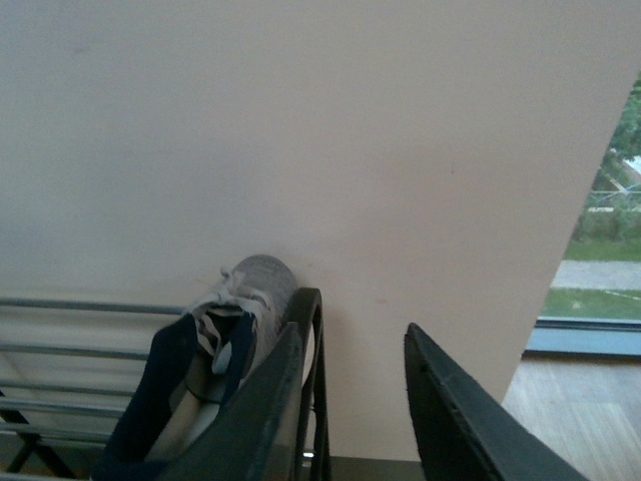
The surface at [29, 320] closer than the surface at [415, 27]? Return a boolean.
False
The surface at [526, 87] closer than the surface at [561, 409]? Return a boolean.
True
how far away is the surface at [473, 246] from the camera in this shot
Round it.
Somewhere near 39 centimeters.
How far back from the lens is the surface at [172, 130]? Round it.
35 centimeters from the camera.
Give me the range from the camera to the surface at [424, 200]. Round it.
It's roughly 37 centimeters from the lens.
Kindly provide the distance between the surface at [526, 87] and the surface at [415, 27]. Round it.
10 centimeters or so.
